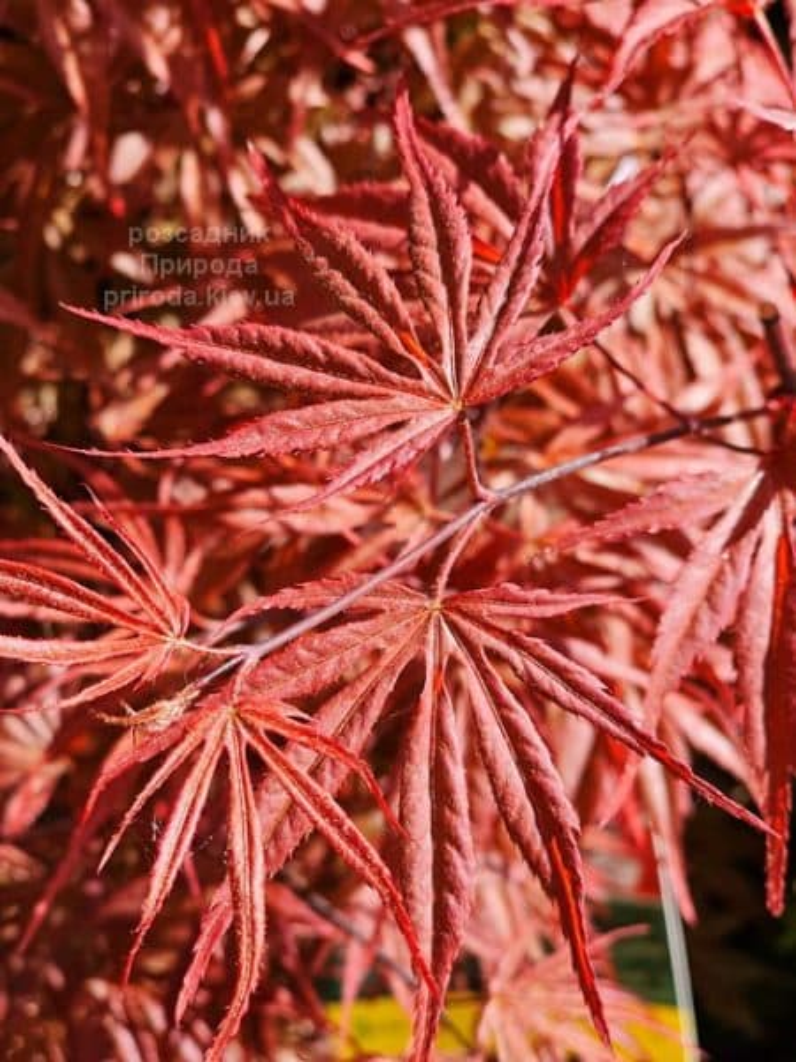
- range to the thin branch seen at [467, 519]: 26.5 cm
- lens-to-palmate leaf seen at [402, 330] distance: 26.0 cm
